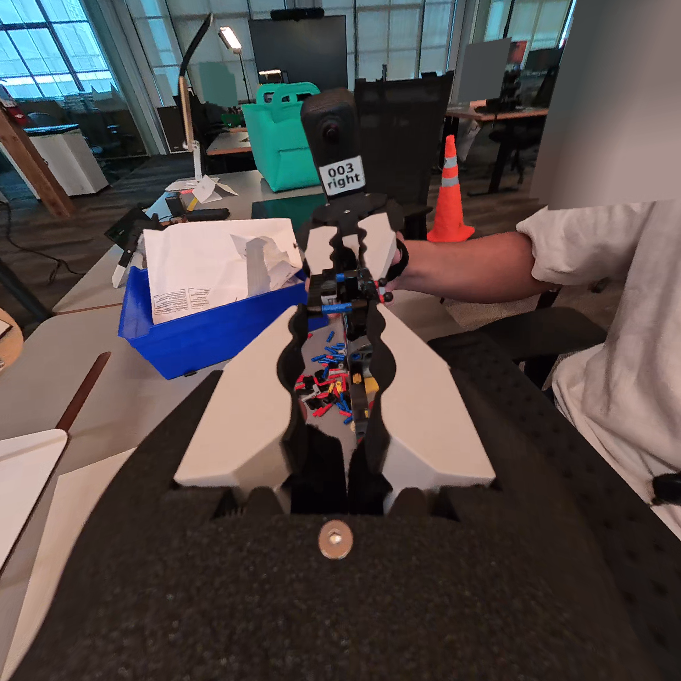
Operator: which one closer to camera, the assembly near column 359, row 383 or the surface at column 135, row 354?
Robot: assembly near column 359, row 383
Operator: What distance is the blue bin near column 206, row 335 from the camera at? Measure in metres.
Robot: 0.402
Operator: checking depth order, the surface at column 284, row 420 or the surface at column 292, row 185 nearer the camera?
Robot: surface at column 284, row 420
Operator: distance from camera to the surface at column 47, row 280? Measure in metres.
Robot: 2.228
